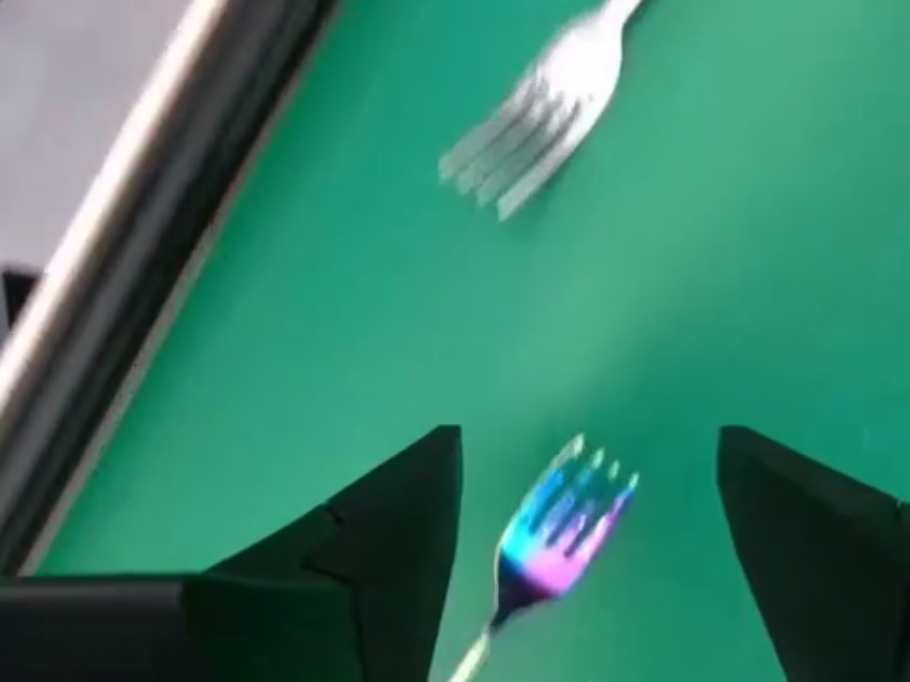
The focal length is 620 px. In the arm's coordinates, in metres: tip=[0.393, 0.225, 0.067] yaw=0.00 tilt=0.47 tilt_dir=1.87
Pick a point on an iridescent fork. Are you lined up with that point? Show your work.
Iridescent fork: at (558, 525)
Spot straight below the gripper: (606, 438)
Error right in the image: about -0.014 m
Error up in the image: about -0.024 m
Image right, in the arm's axes = (cos(yaw), sin(yaw)) = (cos(0.00), sin(0.00)) = (1.000, 0.000)
Image up, in the arm's axes = (-sin(yaw), cos(yaw)) = (0.000, 1.000)
Move = error right * image right + error up * image up = -0.014 * (1.000, 0.000) + (-0.024) * (0.000, 1.000) = (-0.014, -0.024) m
Goal = tip + move = (0.393, 0.225) + (-0.014, -0.024) = (0.379, 0.201) m
Length of the move = sqrt((-0.014)^2 + (-0.024)^2) = 0.028 m
Lined up (within 0.02 m)? 0.028 >= 0.02, so no
